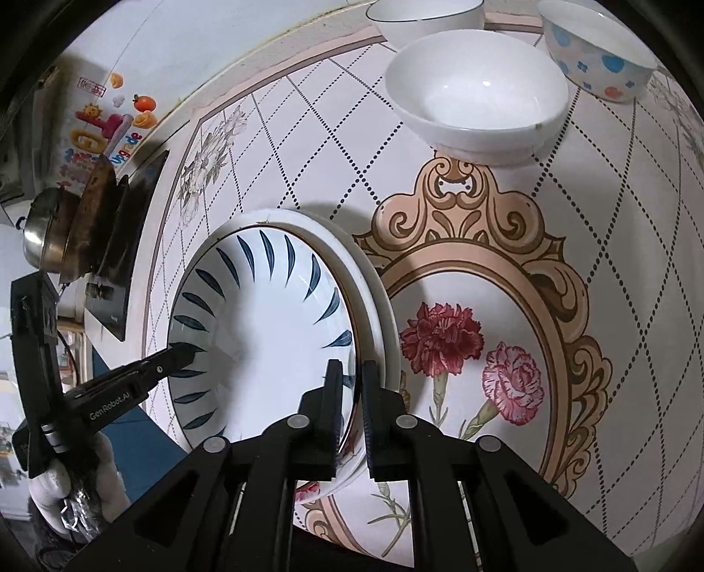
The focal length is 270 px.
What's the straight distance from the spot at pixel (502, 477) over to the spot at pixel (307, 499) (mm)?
About 134 millimetres.
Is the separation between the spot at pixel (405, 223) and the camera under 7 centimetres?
No.
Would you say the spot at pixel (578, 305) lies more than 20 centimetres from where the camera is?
No.
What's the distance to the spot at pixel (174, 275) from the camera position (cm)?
About 29.4 centimetres.
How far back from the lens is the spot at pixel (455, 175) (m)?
About 0.156 metres.
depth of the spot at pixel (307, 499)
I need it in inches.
About 5.3 inches.
